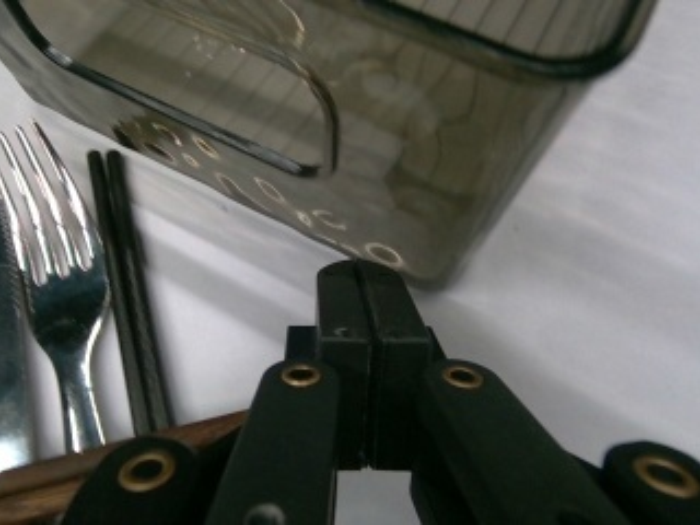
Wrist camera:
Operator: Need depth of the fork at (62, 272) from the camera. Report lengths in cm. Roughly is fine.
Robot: 12
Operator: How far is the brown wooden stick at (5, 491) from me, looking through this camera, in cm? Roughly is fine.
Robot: 8
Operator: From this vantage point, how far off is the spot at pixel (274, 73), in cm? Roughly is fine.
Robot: 8
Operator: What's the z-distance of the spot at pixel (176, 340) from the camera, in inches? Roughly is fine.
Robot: 5
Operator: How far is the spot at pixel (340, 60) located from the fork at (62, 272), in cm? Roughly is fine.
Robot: 10
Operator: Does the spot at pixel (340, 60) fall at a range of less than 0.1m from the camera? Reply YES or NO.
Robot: YES
